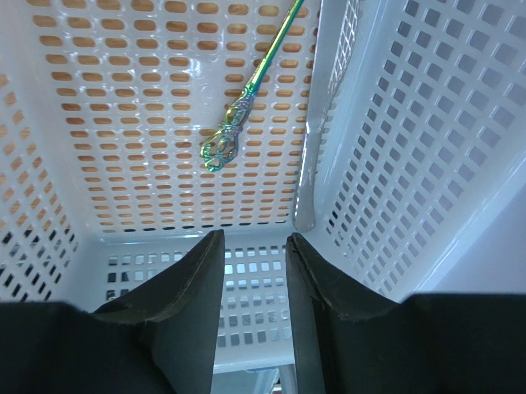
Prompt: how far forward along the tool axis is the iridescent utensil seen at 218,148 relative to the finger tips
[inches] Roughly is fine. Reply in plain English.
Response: The remaining forward travel before the fingers are even with the iridescent utensil seen at 218,148 is 4 inches.

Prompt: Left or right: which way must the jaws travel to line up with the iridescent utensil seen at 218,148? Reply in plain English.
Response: The side of the gripper that the iridescent utensil seen at 218,148 is on is the left.

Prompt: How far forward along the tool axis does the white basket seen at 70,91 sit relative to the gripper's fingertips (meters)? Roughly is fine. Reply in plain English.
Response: Only counting the approach direction, the white basket seen at 70,91 is forward of the fingertip plane by 0.09 meters.

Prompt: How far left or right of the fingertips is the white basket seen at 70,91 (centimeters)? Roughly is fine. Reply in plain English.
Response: Lining my fingers up with the white basket seen at 70,91 takes a sideways move of 11 centimeters left.

